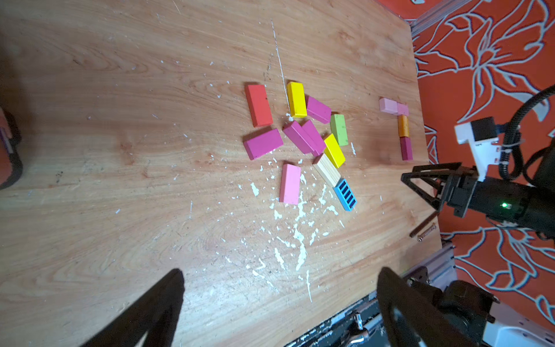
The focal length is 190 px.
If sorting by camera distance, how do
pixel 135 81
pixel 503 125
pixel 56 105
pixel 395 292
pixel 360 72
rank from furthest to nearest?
1. pixel 360 72
2. pixel 503 125
3. pixel 135 81
4. pixel 56 105
5. pixel 395 292

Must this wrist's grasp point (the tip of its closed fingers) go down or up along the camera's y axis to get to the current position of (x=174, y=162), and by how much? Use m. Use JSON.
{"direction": "up", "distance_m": 0.057}

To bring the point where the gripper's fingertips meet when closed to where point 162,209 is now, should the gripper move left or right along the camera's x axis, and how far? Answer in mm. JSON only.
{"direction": "left", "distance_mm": 142}

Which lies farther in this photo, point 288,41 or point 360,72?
point 360,72

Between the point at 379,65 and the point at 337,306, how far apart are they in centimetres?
55.7

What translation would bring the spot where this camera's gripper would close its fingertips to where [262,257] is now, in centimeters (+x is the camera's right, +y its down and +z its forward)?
(-2.7, 7.7, 19.8)

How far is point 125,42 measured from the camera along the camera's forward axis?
0.763ft

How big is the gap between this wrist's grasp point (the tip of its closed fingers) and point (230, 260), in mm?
199

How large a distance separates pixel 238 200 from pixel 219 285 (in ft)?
0.348

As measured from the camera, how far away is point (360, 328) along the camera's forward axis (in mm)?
368

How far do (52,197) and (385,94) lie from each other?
65.4 centimetres

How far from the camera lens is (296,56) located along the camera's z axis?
375mm

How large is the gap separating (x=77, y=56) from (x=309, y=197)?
0.347m

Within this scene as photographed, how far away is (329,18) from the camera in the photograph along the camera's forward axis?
44.1 cm

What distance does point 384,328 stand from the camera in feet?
1.351

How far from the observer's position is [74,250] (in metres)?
0.192

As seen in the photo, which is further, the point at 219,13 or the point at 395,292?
the point at 219,13

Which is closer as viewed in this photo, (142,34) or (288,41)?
(142,34)

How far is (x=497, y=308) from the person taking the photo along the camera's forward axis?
0.355 m

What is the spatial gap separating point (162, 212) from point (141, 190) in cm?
3.3

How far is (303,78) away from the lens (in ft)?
1.239

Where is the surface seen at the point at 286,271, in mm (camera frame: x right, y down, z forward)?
(10, 156, 312)

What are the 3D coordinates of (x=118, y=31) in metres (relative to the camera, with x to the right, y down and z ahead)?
(-0.192, -0.152, 0.230)

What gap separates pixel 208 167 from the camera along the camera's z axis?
0.267m

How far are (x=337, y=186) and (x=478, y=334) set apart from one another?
35.6 cm

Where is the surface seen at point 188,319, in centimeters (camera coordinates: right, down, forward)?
(-11.2, 17.2, 23.5)

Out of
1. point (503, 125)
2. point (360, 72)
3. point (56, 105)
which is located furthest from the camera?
point (360, 72)
